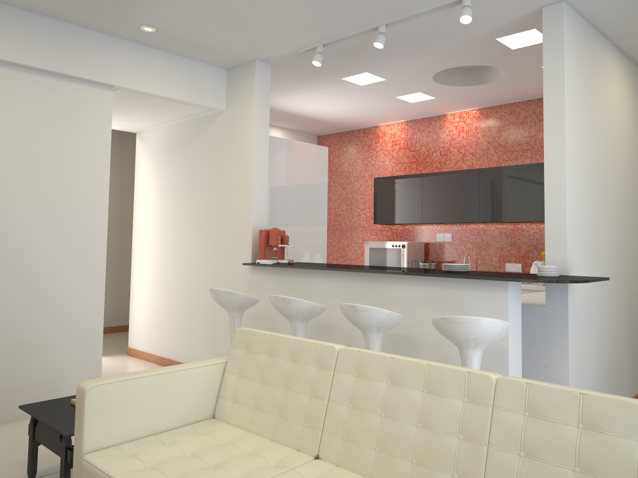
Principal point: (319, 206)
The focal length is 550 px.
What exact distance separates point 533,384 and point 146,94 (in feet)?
14.1

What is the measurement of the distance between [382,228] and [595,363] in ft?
13.6

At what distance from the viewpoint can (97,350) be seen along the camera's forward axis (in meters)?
4.72

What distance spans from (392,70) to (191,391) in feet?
12.8

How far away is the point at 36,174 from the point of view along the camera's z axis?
4.41 metres

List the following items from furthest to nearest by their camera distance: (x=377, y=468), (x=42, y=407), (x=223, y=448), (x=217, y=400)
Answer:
(x=42, y=407) → (x=217, y=400) → (x=223, y=448) → (x=377, y=468)

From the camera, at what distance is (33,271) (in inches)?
172

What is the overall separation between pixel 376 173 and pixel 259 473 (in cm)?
624

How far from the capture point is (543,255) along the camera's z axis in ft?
19.6

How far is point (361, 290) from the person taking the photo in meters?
4.31

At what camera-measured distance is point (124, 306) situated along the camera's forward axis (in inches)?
336

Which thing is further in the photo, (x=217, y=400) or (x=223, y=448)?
(x=217, y=400)

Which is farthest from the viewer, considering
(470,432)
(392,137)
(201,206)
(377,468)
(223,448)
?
(392,137)

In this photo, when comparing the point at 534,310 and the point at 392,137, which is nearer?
the point at 534,310

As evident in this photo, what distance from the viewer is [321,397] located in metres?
2.56

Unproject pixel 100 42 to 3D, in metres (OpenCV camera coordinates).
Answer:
(-1.88, -1.41, 4.75)

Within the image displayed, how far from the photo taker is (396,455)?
7.26ft

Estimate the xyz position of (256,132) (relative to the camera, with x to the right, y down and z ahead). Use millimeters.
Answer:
(-609, -722, 5362)

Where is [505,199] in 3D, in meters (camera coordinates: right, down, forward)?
(2.18, -0.08, 6.44)

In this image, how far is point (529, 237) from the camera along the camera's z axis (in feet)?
21.6

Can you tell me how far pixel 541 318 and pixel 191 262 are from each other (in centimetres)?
358

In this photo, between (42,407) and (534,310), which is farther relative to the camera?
(534,310)

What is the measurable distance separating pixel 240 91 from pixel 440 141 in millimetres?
3139
